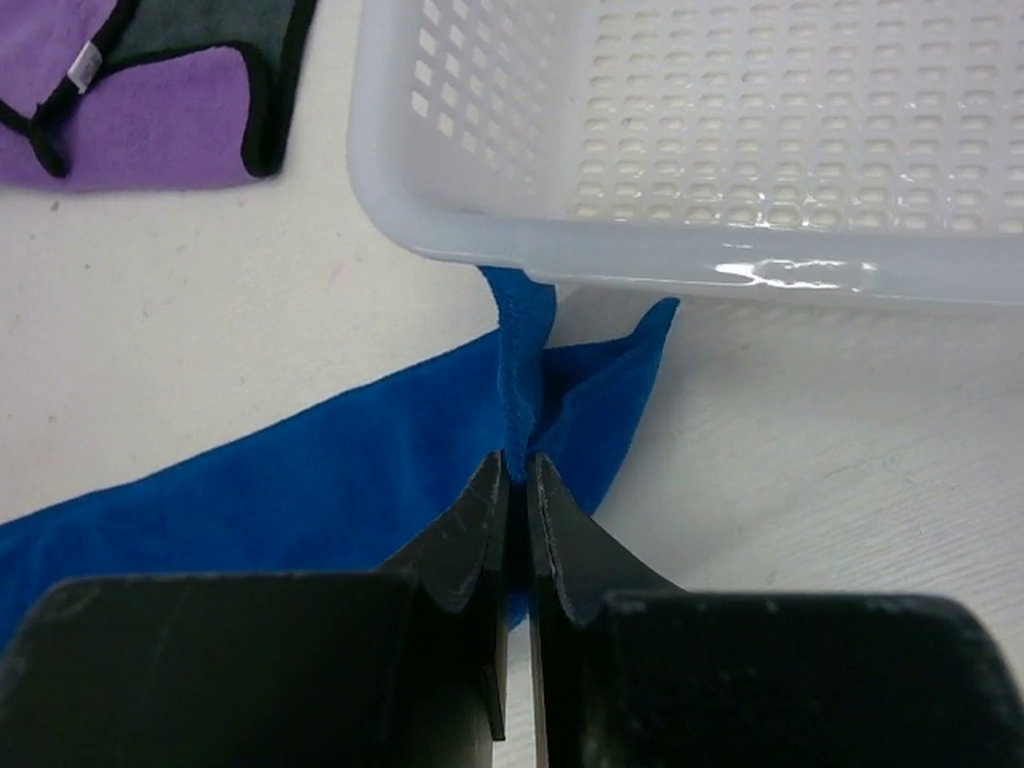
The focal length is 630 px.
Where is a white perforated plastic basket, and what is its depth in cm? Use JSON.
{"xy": [692, 144], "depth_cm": 25.7}
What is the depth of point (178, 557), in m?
0.316
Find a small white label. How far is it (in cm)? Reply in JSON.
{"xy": [87, 64], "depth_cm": 33.7}
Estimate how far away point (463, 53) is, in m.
0.214
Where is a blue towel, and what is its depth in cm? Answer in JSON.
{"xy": [328, 488], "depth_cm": 29.1}
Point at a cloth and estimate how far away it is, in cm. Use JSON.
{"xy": [186, 108], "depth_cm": 32.9}
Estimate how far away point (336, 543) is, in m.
0.289
